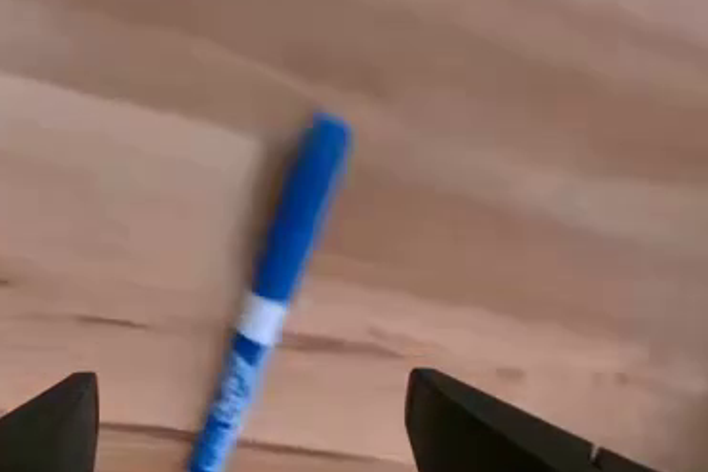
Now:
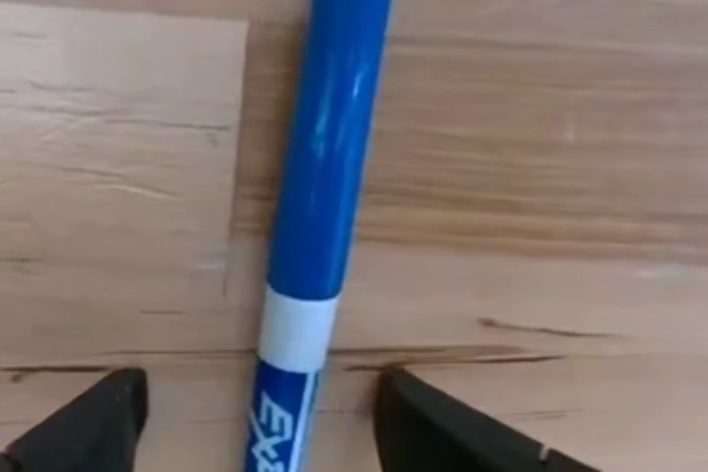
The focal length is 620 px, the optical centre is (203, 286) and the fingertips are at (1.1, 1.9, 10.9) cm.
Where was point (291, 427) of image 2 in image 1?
[250, 376]
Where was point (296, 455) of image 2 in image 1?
[251, 395]
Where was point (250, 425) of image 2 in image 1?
[218, 365]
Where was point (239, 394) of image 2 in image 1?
[214, 347]
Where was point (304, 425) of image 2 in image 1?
[258, 376]
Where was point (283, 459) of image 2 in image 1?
[243, 395]
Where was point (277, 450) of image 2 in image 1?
[240, 388]
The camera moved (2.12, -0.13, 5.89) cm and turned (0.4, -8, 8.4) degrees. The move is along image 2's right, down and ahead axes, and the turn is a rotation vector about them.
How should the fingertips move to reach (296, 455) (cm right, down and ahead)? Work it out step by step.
Same point in image 1: (251, 395)
Lens distortion: small
With the camera's turn undone = (251, 395) rotated by (-0.4, 8, -8.4) degrees = (356, 387)
Disparity in y = 387 - 455 = -68 px
Pixels from centre = 387 - 286 = 101 px
Depth = (focal length · move down - pixels from centre · move ahead) / disparity = (620 · (-0.13) - 101 · 5.89) / (-68) = (-80.6 - 594.89) / (-68) = -675.49 / (-68) = 9.9 cm
Right of the camera = (x - centre x) · depth / focal length = (296 - 203) · 9.9 / 620 = 1.5 cm
Down from the camera = (y - centre y) · depth / focal length = (455 - 286) · 9.9 / 620 = 2.7 cm
Offset = (right, down, depth) - fingertips = (1.5, 2.7, 9.9) - (1.1, 1.9, 10.9) = (0.4, 0.8, -1.0) cm
Between the fingers? yes
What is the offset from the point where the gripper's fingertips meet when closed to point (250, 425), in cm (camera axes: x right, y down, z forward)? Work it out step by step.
Same point in image 1: (218, 365)
Lens distortion: small
With the camera's turn undone = (218, 365) rotated by (-0.4, 8, -8.4) degrees = (317, 361)
Disparity in x = 317 - 250 = 67 px
Pixels from centre = 317 - 203 = 114 px
Depth = (focal length · move right - pixels from centre · move ahead) / disparity = (620 · 2.12 - 114 · 5.89) / 67 = (1314.4 - 671.46) / 67 = 642.94 / 67 = 9.6 cm
Right of the camera = (x - centre x) · depth / focal length = (250 - 203) · 9.6 / 620 = 0.7 cm
Down from the camera = (y - centre y) · depth / focal length = (425 - 286) · 9.6 / 620 = 2.2 cm
Offset = (right, down, depth) - fingertips = (0.7, 2.2, 9.6) - (1.1, 1.9, 10.9) = (-0.4, 0.3, -1.3) cm
Between the fingers? yes
